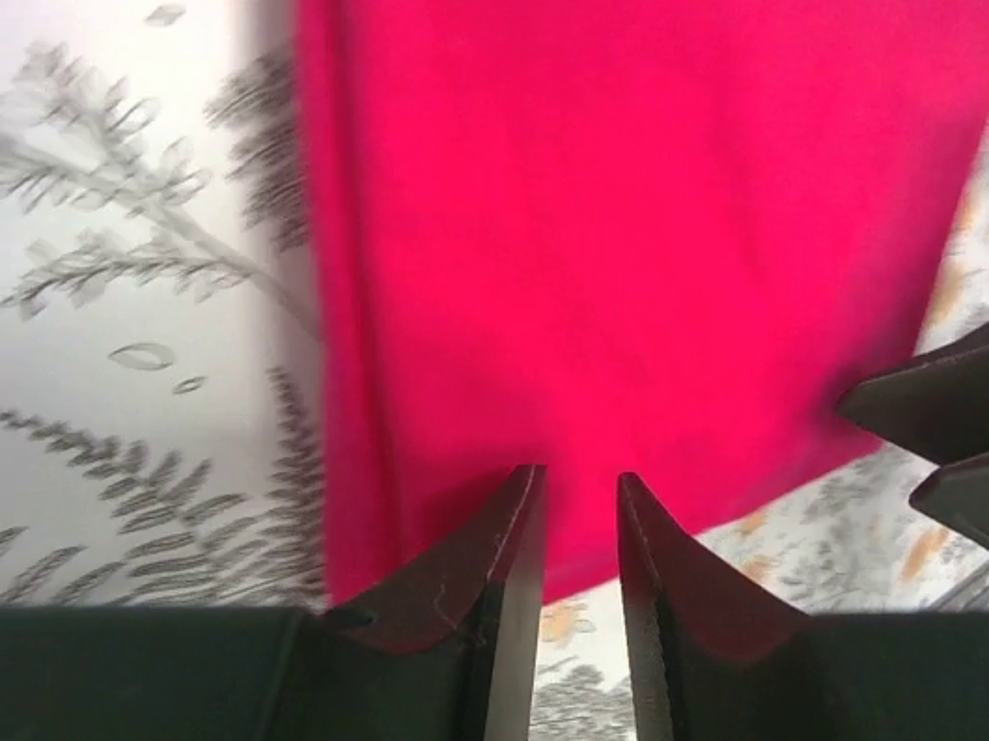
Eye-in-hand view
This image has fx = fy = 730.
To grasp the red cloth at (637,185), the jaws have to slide right.
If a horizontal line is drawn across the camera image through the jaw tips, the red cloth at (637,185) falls above it.
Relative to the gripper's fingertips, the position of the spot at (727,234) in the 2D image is higher.
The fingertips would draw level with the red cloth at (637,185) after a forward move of 5.6 cm.
